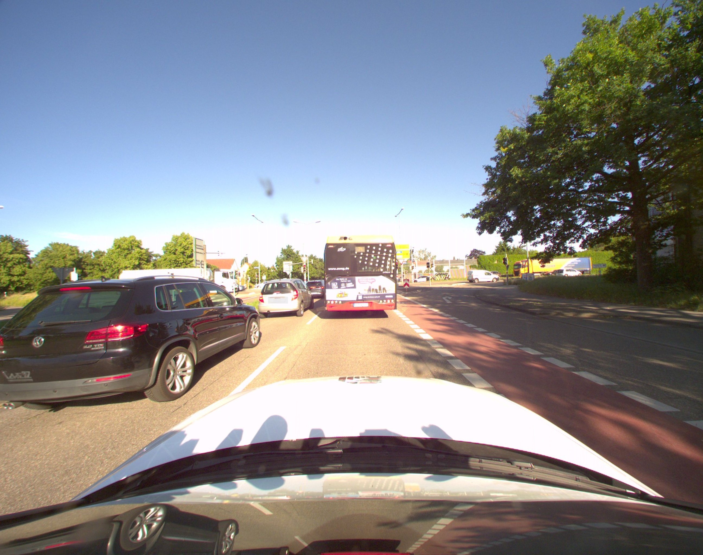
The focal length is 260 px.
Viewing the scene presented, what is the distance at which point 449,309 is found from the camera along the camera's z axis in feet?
39.1

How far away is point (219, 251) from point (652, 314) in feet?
136

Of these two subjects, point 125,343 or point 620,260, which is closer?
point 125,343

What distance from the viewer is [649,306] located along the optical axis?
382 inches

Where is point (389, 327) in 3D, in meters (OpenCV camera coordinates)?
(1.03, 1.56, 8.13)

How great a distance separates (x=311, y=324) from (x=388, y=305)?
2.68 metres

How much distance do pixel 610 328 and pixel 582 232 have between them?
11155 mm

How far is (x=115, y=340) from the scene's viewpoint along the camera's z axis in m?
2.95

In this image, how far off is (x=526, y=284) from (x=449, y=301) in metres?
9.25

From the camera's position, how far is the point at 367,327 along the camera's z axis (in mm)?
8119

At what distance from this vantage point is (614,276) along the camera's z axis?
14.2m

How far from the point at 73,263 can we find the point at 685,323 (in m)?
82.0

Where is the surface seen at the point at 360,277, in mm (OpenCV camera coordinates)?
(127, 60, 9565)

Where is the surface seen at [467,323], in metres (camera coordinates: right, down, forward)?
(3.59, 1.51, 8.45)

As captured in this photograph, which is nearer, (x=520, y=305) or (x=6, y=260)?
(x=520, y=305)

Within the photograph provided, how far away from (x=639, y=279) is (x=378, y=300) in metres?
11.7

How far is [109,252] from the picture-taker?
54748mm

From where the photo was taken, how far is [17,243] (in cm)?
6016

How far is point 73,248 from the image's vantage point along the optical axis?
56.5 meters

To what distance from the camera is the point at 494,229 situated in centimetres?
1458

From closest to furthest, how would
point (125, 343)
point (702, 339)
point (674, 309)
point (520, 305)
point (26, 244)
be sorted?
point (125, 343) → point (702, 339) → point (674, 309) → point (520, 305) → point (26, 244)

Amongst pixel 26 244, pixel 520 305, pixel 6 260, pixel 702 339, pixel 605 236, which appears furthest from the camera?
pixel 26 244

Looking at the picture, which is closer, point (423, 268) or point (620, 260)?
point (620, 260)
